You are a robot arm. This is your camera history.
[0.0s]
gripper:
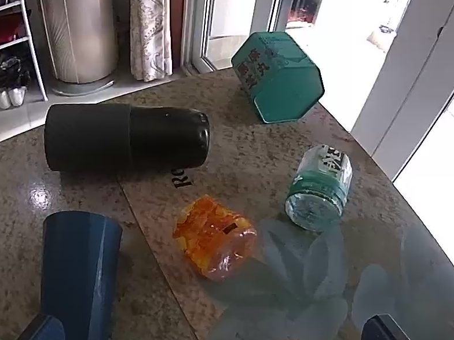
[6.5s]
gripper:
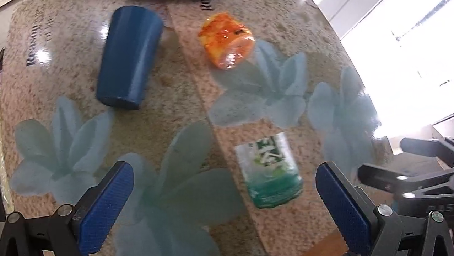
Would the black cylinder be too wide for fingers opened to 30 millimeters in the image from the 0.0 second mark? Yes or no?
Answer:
yes
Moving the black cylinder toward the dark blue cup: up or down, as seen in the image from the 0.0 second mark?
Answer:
down
